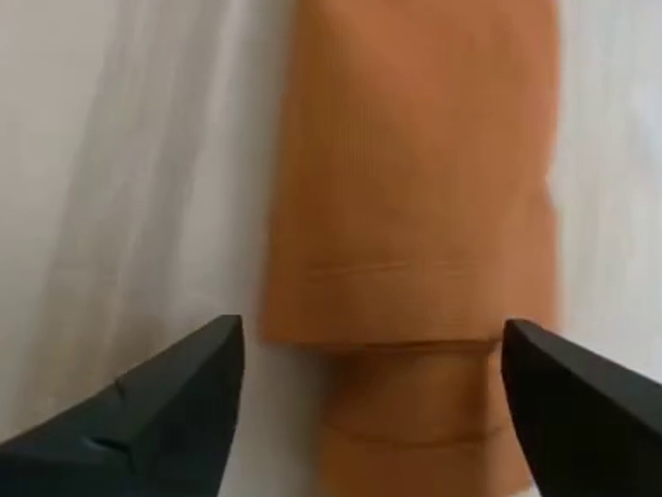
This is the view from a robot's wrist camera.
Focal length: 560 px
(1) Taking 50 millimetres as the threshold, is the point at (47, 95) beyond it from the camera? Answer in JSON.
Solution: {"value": true}
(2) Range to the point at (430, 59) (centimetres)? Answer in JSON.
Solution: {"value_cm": 11.8}
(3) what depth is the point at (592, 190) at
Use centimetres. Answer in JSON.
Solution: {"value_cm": 18.2}
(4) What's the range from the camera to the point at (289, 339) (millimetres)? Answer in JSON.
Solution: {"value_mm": 113}
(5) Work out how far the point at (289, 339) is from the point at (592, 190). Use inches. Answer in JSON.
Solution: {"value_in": 4.8}
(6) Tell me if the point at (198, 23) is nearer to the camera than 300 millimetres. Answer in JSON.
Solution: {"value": true}
